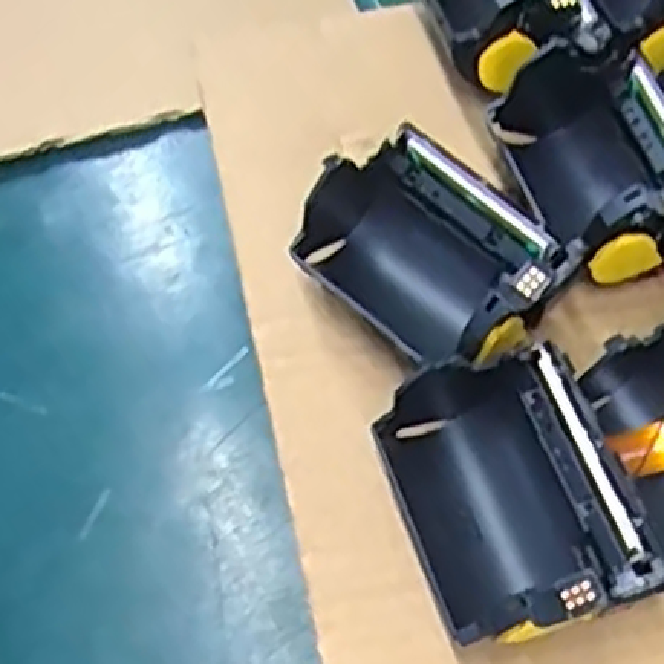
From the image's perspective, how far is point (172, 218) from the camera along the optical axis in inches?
15.65

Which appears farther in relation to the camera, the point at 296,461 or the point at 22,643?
the point at 22,643

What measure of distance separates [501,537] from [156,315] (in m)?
0.17

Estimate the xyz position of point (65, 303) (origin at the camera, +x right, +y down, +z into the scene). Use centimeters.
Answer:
(-10.4, -1.1, 38.3)

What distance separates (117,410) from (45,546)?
0.06 meters

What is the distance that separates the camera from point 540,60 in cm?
31.2

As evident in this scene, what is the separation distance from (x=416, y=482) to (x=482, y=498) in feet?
0.06

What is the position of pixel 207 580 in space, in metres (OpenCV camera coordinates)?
(-0.041, 0.081, 0.321)

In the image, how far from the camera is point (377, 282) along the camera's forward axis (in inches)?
12.49

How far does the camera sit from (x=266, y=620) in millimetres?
316

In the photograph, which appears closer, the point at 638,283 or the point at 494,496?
the point at 494,496

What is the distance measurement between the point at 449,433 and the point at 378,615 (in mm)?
56

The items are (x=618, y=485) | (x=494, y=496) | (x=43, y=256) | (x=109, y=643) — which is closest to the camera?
(x=618, y=485)

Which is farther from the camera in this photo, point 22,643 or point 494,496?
point 22,643

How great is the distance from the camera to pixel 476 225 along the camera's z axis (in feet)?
0.97

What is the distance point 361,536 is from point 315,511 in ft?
0.05

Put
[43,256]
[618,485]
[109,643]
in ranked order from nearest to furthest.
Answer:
[618,485] < [109,643] < [43,256]

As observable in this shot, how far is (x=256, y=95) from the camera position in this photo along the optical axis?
0.35 metres

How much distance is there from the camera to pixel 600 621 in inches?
10.33

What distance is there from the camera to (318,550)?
27.0 centimetres

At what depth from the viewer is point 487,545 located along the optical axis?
27.1 centimetres

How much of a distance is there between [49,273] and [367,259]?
14.2cm

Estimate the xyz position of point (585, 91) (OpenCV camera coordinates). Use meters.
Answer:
(0.082, -0.078, 0.330)
